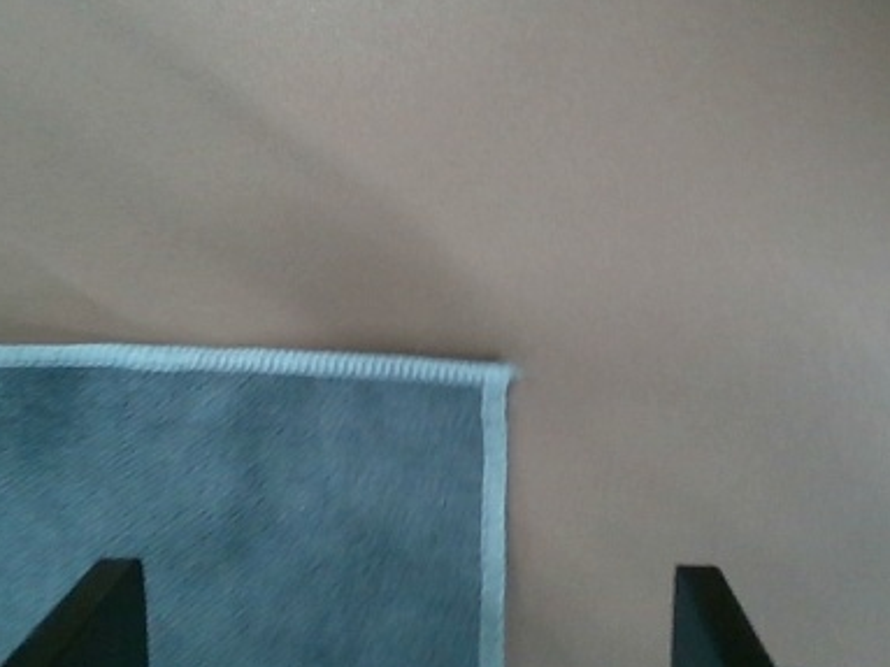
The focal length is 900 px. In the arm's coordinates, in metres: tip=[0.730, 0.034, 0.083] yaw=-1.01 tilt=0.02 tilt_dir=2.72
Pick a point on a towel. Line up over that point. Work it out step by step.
Towel: at (303, 496)
Spot straight below the gripper: (439, 437)
Gap right in the picture ≈ -0.037 m
Gap up in the picture ≈ -0.016 m
Picture right, in the arm's axes = (cos(yaw), sin(yaw)) = (cos(-1.01), sin(-1.01)) = (0.532, -0.847)
Picture up, in the arm's axes = (-sin(yaw), cos(yaw)) = (0.847, 0.532)
Move = gap right × picture right + gap up × picture up = -0.037 × (0.532, -0.847) + (-0.016) × (0.847, 0.532) = (-0.033, 0.023) m
New position = tip + move = (0.730, 0.034) + (-0.033, 0.023) = (0.697, 0.057) m
Length of the move = √((-0.033)² + 0.023²) = 0.040 m
Already lined up (within 0.02 m)? 0.040 ≥ 0.02, so no
